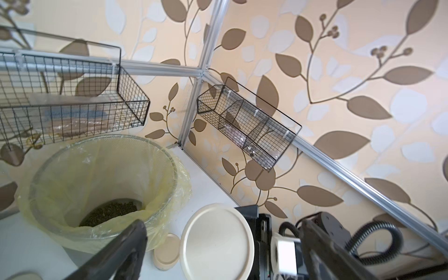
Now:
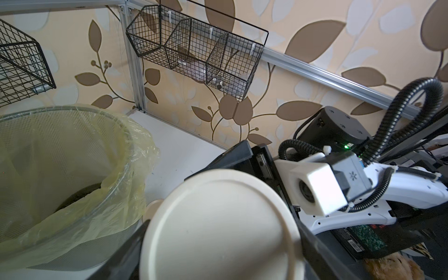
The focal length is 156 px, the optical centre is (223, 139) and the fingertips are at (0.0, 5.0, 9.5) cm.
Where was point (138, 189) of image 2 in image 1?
[167, 220]
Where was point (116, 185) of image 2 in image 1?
[158, 212]
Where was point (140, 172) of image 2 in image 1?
[174, 206]
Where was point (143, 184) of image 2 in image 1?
[170, 217]
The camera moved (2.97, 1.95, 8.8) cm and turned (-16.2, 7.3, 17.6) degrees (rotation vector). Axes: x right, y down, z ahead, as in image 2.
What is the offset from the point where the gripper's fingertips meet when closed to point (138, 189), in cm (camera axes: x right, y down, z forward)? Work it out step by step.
In image 1: (167, 220)
Lens distortion: small
Without the rotation = (167, 220) rotated by (16.2, -7.3, -17.6) degrees = (171, 187)
Parallax in x = 171 - 138 = 33 px
Pixels from centre = 171 - 223 = -52 px
Depth = (focal length * move right - pixels from centre * move ahead) / parallax = (156 * 2.97 - (-52) * 8.8) / 33 = (463.32 - (-457.6)) / 33 = 920.92 / 33 = 27.9 cm
Right of the camera ~ -15.3 cm
Down from the camera ~ 8.4 cm
Offset = (right, down, depth) - fingertips = (-15.3, 8.4, 27.9) - (0.0, 5.0, 9.5) = (-15.3, 3.4, 18.4) cm
Between the fingers? no
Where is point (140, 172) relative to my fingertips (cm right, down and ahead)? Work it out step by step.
In image 1: (174, 206)
Lens distortion: small
Without the rotation = (174, 206) rotated by (16.2, -7.3, -17.6) degrees = (172, 174)
Parallax in x = 172 - 140 = 32 px
Pixels from centre = 172 - 223 = -51 px
Depth = (focal length * move right - pixels from centre * move ahead) / parallax = (156 * 2.97 - (-51) * 8.8) / 32 = (463.32 - (-448.8)) / 32 = 912.12 / 32 = 28.5 cm
Right of the camera ~ -15.2 cm
Down from the camera ~ 5.6 cm
Offset = (right, down, depth) - fingertips = (-15.2, 5.6, 28.5) - (0.0, 5.0, 9.5) = (-15.2, 0.6, 19.0) cm
Between the fingers? no
